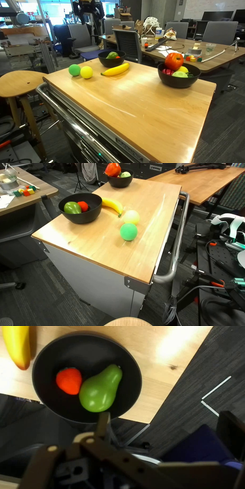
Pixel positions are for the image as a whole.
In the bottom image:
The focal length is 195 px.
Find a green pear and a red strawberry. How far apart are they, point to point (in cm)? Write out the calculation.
Green pear: pixel (100, 390), depth ≈ 35.9 cm
Red strawberry: pixel (68, 381), depth ≈ 36.2 cm
Difference in the image plane ≈ 6.2 cm
Depth difference = 36.2 − 35.9 = 0.3 cm
Total distance = √(difference in the image plane² + depth difference²) = √(6.2² + 0.3²) = 6.2 cm
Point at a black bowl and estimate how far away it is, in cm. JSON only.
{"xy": [84, 348], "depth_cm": 35.0}
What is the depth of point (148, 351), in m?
0.378
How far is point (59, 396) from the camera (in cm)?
37.1
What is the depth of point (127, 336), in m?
0.355
